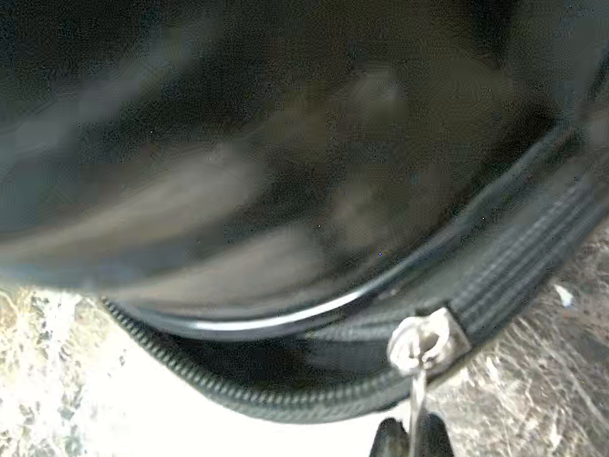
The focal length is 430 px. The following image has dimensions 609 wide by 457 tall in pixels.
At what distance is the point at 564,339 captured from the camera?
0.519 ft

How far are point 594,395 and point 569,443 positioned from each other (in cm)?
1.9

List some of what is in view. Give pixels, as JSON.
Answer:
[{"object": "loose teeth", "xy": [225, 381]}, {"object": "zipper track", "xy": [527, 247]}, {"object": "silver zipper slider", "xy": [426, 338]}]

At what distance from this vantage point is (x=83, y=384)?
24.3cm

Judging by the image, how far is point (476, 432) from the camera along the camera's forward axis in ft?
0.538

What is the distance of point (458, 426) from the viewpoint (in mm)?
167

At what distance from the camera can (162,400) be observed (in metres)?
0.223

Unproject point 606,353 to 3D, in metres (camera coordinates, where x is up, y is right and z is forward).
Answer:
(-0.046, 0.116, 0.151)

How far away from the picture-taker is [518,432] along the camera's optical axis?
158mm

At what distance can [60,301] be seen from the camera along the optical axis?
26.4 centimetres

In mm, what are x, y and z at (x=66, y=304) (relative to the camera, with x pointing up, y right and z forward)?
(-34, -117, 262)

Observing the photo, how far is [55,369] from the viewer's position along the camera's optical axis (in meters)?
0.252
